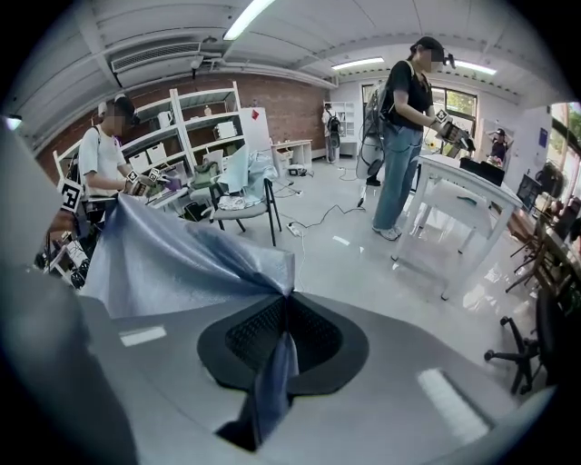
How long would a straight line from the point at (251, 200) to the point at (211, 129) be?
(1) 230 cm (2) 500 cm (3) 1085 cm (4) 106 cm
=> (1)
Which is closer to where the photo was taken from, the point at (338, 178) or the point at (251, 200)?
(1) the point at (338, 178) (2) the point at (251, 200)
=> (2)
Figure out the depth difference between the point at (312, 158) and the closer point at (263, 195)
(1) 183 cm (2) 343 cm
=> (2)
